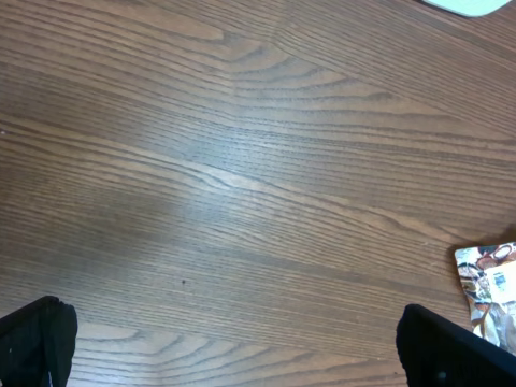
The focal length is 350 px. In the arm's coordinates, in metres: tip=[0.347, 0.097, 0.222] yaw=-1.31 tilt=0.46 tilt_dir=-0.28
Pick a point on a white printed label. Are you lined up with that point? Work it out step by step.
White printed label: pixel (512, 275)
Where the gripper would land: (170, 213)
Gap right in the image: about 0.364 m
Gap up in the image: about -0.069 m
Image right, in the arm's axes = (cos(yaw), sin(yaw)) = (cos(-1.31), sin(-1.31)) = (0.258, -0.966)
Image up, in the arm's axes = (-sin(yaw), cos(yaw)) = (0.966, 0.258)
Move = gap right * image right + gap up * image up = 0.364 * (0.258, -0.966) + (-0.069) * (0.966, 0.258) = (0.027, -0.369) m
Goal = tip + move = (0.347, 0.097) + (0.027, -0.369) = (0.374, -0.272) m
Length of the move = sqrt(0.027^2 + (-0.369)^2) = 0.370 m
Lined up (within 0.02 m)? 0.370 >= 0.02, so no
